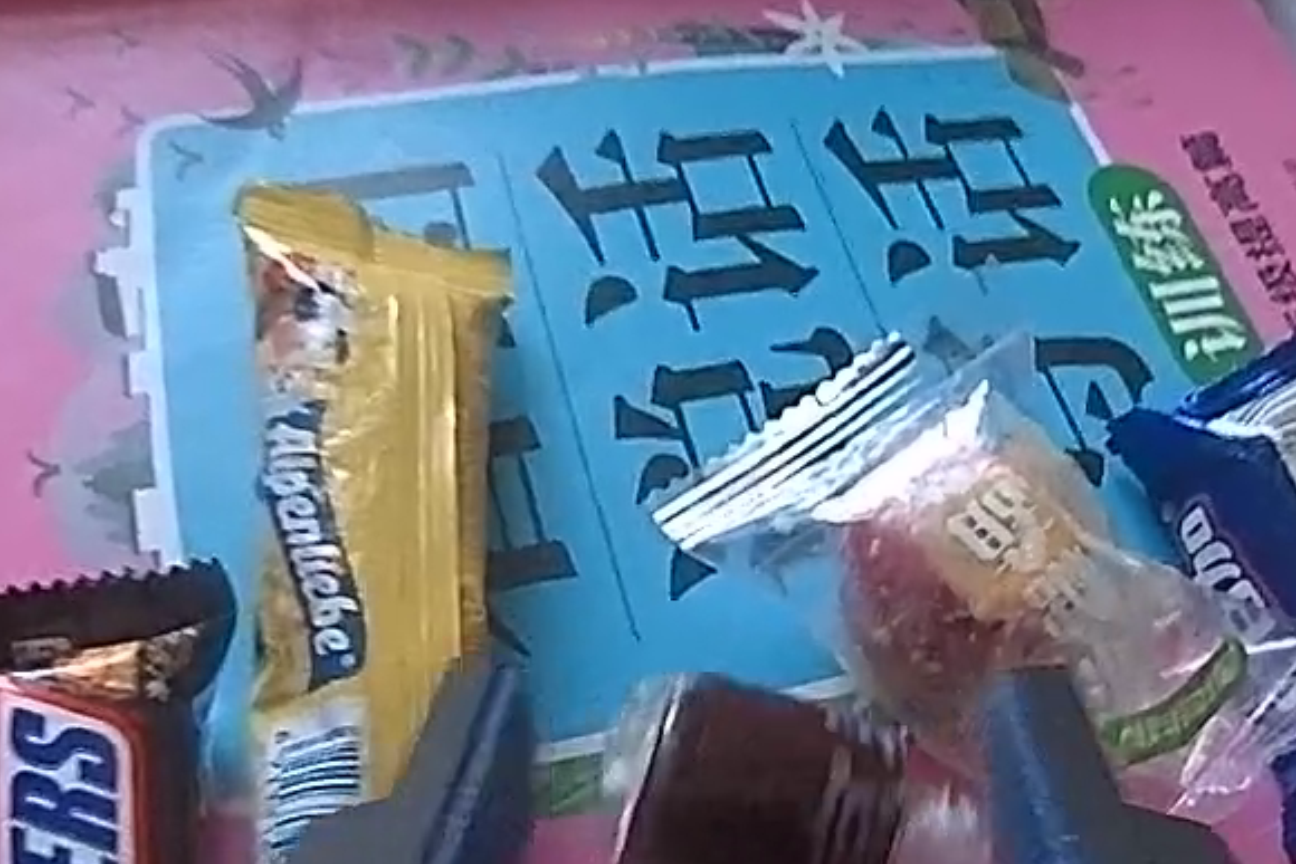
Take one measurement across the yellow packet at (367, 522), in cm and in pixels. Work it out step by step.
True span ≈ 2.6 cm
Edge pixels: (267, 525), (486, 519)
Span in the image = sqrt((486 - 267)^2 + (525 - 519)^2) = 219 px
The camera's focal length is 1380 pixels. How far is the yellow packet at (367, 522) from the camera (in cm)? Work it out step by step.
Distance = focal length * true span / span in the image = 1380 * 2.6 / 219 = 16.4 cm
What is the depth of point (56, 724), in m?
0.134
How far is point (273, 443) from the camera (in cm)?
15.7
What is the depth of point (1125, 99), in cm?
26.1
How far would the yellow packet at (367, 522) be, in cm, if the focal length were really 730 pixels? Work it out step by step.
Distance = focal length * true span / span in the image = 730 * 2.6 / 219 = 8.7 cm
